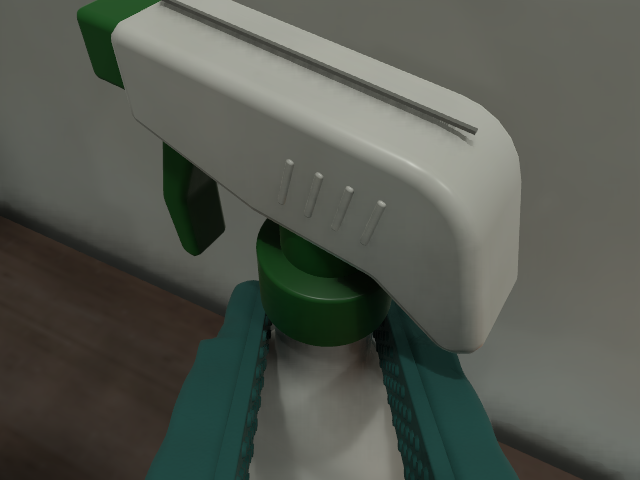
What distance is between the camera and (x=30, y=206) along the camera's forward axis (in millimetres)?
476

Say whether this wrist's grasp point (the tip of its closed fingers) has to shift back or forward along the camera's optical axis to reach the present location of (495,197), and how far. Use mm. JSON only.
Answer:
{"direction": "back", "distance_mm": 80}

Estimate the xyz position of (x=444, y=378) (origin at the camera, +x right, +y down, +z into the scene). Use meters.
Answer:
(0.027, 0.030, 0.115)

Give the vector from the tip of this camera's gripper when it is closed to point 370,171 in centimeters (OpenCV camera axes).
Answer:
(0.7, -3.2, -8.3)

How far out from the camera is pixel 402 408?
11.4 centimetres

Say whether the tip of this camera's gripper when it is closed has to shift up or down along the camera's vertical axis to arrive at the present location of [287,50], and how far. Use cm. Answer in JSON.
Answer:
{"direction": "up", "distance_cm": 5.4}

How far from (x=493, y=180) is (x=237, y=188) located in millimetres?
49

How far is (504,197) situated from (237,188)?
0.166ft

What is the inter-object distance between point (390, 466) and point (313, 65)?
0.421 feet

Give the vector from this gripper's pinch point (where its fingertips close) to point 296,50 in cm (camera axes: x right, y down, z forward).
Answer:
(-0.5, -5.5, -7.0)

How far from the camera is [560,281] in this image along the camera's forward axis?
267 mm

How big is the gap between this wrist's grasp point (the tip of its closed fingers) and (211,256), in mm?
244

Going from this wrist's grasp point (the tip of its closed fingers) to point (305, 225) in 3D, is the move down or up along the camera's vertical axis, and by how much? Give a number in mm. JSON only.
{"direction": "up", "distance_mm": 24}

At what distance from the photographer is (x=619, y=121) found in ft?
0.662

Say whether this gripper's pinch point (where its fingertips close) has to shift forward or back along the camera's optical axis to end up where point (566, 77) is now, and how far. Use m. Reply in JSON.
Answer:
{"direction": "forward", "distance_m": 0.033}

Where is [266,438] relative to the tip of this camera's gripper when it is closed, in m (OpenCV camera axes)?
(-0.019, 0.044, 0.010)

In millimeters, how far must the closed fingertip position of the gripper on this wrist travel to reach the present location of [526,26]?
125

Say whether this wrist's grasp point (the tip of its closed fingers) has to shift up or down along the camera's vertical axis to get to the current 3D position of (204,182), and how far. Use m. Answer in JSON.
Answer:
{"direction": "up", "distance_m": 0.036}

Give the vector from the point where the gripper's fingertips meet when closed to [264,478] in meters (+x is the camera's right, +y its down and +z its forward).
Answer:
(-0.021, 0.063, 0.025)

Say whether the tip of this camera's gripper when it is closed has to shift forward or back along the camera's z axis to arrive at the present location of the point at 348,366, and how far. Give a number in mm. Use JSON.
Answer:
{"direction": "back", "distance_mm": 25}
